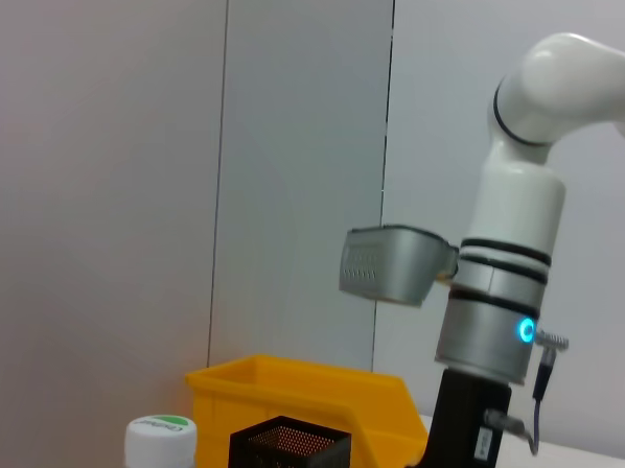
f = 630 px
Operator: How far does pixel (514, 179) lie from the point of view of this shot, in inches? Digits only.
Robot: 18
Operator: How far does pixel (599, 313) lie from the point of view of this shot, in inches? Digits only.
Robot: 36
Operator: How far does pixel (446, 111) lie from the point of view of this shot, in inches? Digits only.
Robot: 40
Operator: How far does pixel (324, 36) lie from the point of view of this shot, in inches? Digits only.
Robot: 34
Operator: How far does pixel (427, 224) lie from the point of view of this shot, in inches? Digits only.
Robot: 40
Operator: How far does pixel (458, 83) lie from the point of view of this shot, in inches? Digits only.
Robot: 39
